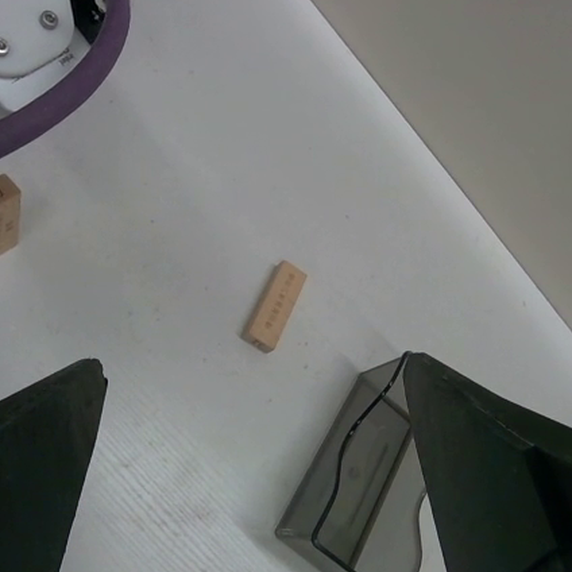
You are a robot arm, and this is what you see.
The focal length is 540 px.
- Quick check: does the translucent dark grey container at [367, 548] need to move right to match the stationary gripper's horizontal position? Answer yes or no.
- No.
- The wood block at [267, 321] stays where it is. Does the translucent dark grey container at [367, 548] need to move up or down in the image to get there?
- Up.
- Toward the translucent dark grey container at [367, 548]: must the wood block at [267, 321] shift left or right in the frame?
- Right.
